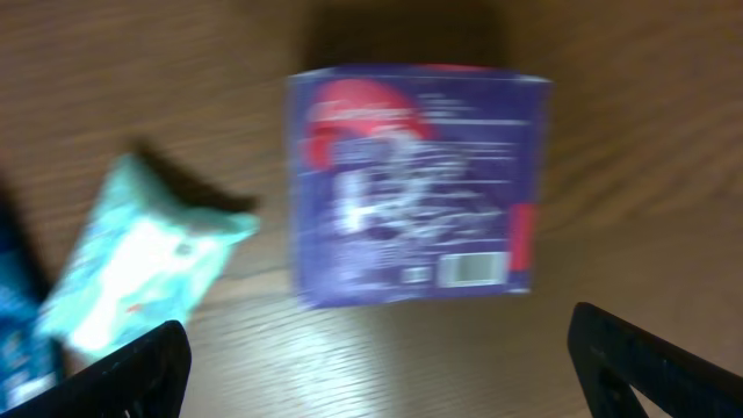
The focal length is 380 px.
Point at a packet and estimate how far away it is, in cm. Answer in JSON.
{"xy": [156, 244], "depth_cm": 20.0}
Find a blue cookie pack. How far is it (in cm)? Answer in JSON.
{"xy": [416, 135], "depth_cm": 18.2}
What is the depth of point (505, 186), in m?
0.19
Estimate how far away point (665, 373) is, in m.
0.06
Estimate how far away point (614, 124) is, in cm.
25.3
